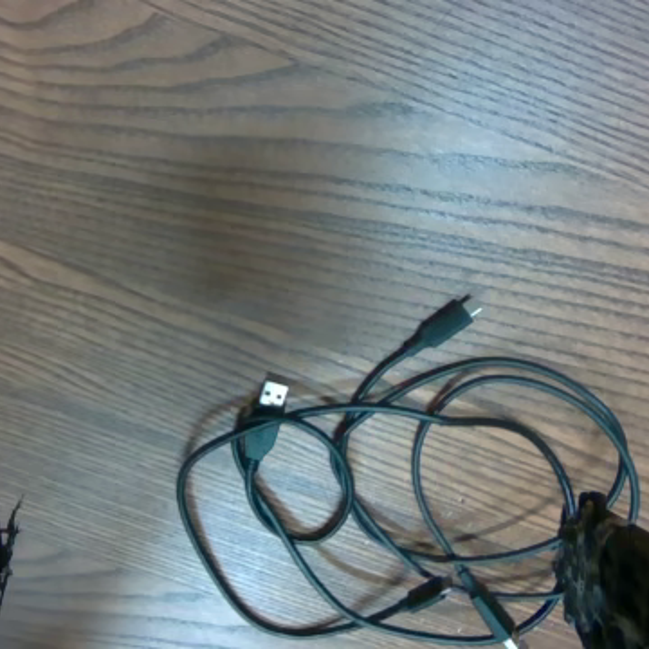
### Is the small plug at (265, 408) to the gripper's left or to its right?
Pretty sure it's left.

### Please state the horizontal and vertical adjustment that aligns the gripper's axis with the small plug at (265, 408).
It's 12 millimeters left and 96 millimeters down in the gripper's frame.

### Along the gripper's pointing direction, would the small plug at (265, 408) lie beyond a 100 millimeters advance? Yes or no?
yes

